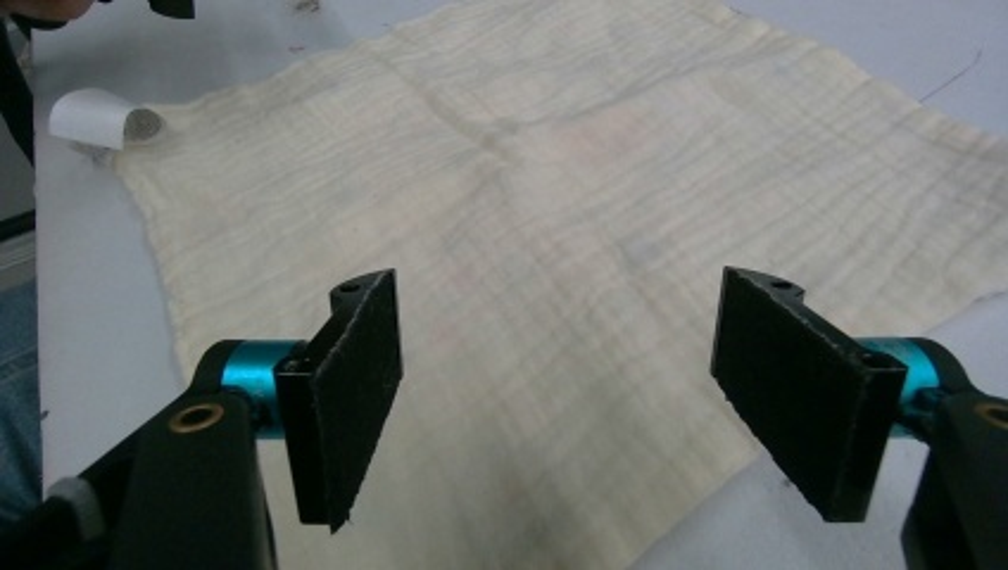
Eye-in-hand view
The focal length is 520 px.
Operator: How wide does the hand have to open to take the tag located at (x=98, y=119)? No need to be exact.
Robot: Around 3cm across.
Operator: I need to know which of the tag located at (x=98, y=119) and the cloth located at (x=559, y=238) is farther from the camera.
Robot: The tag is further.
